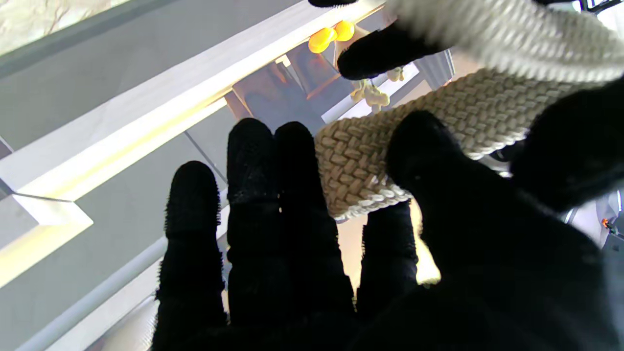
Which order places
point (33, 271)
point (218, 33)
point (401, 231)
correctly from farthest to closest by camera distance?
point (218, 33) > point (33, 271) > point (401, 231)

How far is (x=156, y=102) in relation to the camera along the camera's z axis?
12.48 inches

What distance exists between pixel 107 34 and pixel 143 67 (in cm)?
4.9

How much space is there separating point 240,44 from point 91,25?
164 mm

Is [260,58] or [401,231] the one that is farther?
[260,58]

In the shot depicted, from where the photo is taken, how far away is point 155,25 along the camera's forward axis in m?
0.321

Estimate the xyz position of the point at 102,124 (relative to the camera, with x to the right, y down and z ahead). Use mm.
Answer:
(-234, -57, 295)

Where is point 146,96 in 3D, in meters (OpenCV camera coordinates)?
(-0.195, -0.093, 0.314)

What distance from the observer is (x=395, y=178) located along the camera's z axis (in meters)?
0.086

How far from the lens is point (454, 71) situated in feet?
1.745

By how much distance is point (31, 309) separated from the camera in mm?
264

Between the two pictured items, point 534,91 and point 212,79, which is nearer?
point 534,91

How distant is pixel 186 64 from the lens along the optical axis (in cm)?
33.3

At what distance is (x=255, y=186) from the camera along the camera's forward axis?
0.097 meters

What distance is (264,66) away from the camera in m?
0.372

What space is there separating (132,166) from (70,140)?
63 mm

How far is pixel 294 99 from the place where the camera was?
1.274 feet

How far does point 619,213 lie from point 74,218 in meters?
1.514

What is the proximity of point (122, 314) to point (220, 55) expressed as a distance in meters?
0.331

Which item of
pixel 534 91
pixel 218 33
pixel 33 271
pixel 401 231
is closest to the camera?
pixel 534 91

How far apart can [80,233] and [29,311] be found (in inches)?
3.38

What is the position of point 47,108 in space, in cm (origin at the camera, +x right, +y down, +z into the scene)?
(-27.8, -7.0, 27.6)

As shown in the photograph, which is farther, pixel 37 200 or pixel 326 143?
pixel 37 200
